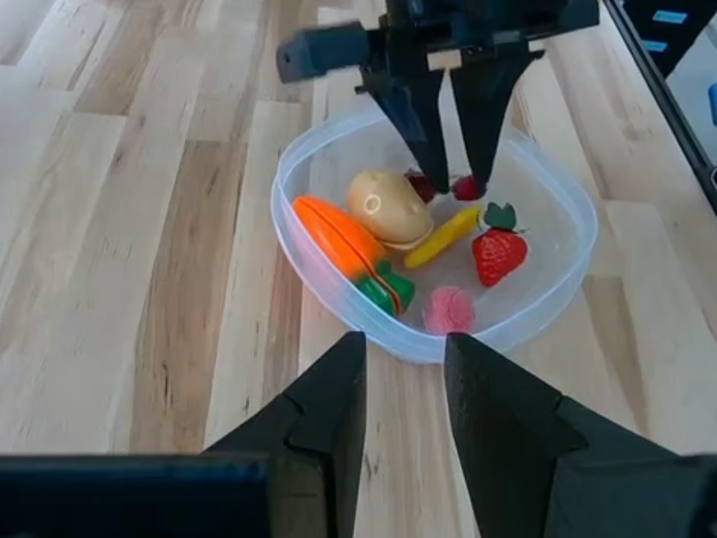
What's the camera depth reading for the spot at pixel x=491, y=443? I need it in centimetres.
Answer:
7.8 cm
the yellow strip vs the spot at pixel x=500, y=129, which is further away
If something is missing from the image, reply null.
Answer:
the yellow strip
From the camera's viewpoint, is the spot at pixel x=22, y=219 closer in than the spot at pixel x=242, y=72? Return a boolean.
Answer:
true
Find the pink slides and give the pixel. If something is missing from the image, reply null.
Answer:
null
Where in the image can you see a pink berry? If something is missing from the image, reply null.
Answer:
x=450, y=310
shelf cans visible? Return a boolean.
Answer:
false
